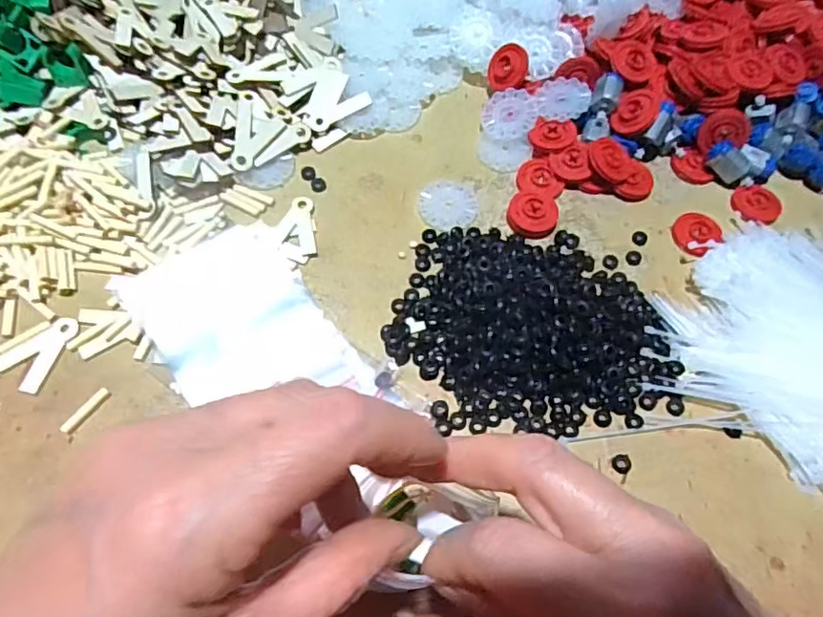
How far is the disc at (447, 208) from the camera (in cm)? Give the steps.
Opposite edges: (417, 205), (478, 205)
Physical size: about 4.0 cm
Apparent size = 478 - 417 = 61 px
Focal length: about 570 px
Distance = focal length * physical size / apparent size = 570 * 4.0 / 61 = 37.4 cm
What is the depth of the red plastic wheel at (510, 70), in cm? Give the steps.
Opposite edges: (506, 43), (506, 89)
Physical size: about 3.3 cm
Apparent size = 89 - 43 = 46 px
Distance = focal length * physical size / apparent size = 570 * 3.3 / 46 = 40.9 cm
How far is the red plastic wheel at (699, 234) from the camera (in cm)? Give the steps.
Opposite edges: (677, 246), (712, 219)
Physical size: about 3.0 cm
Apparent size = sqrt((712 - 677)^2 + (246 - 219)^2) = 44 px
Distance = focal length * physical size / apparent size = 570 * 3.0 / 44 = 38.9 cm
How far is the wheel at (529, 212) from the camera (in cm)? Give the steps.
Opposite edges: (506, 214), (559, 214)
Physical size: about 3.5 cm
Apparent size = 559 - 506 = 53 px
Distance = focal length * physical size / apparent size = 570 * 3.5 / 53 = 37.6 cm
